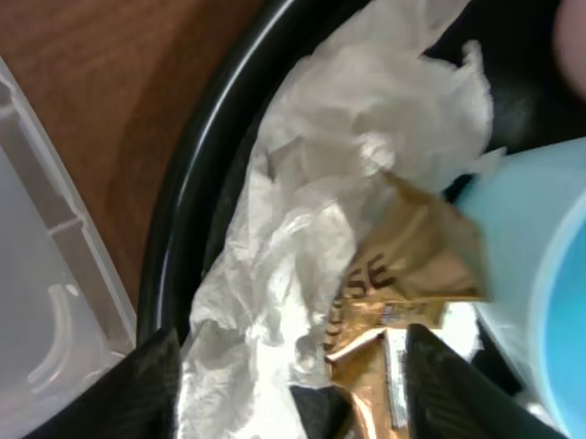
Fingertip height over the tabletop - 0.074 metres
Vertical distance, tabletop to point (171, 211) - 0.020 metres
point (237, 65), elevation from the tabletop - 0.022 metres
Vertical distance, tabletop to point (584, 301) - 0.016 metres
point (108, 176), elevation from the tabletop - 0.000 metres
